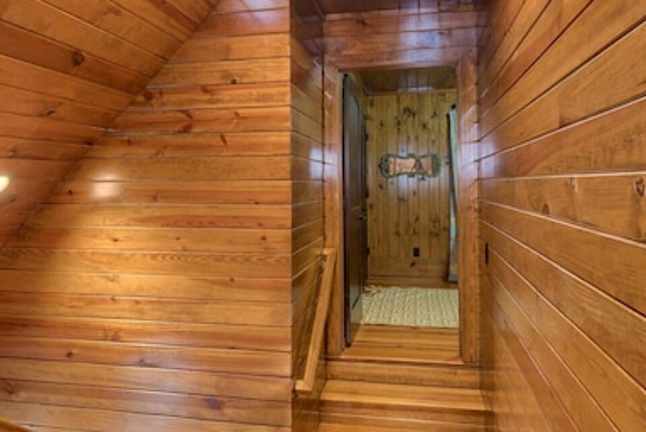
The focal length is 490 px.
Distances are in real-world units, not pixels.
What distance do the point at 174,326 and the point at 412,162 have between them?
13.0 ft

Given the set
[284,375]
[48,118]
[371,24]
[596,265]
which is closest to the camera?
[596,265]

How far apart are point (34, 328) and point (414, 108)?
177 inches

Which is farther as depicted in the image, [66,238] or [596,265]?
[66,238]

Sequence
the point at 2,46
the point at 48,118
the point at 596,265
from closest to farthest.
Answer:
the point at 596,265
the point at 2,46
the point at 48,118

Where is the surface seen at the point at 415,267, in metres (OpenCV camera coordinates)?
(1.07, 0.58, 5.79)

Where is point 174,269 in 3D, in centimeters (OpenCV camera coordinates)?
(-75, 26, 243)

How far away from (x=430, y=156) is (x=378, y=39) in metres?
2.86

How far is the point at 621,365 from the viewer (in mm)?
883

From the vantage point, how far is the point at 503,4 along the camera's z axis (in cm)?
205

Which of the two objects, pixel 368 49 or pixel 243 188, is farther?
pixel 368 49

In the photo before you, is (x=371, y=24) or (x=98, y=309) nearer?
(x=98, y=309)

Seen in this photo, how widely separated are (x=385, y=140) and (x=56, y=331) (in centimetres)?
419

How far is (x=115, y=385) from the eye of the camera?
2.54m

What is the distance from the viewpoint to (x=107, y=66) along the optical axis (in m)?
2.01

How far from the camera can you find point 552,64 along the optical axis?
1265 millimetres

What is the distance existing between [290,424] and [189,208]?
3.76ft

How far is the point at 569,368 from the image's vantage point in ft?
3.87

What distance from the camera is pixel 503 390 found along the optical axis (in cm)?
224

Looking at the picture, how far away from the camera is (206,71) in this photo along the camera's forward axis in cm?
231

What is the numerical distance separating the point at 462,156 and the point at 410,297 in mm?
2452

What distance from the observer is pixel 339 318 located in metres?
3.24

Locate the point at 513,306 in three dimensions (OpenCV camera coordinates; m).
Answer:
(0.73, 0.34, 1.94)
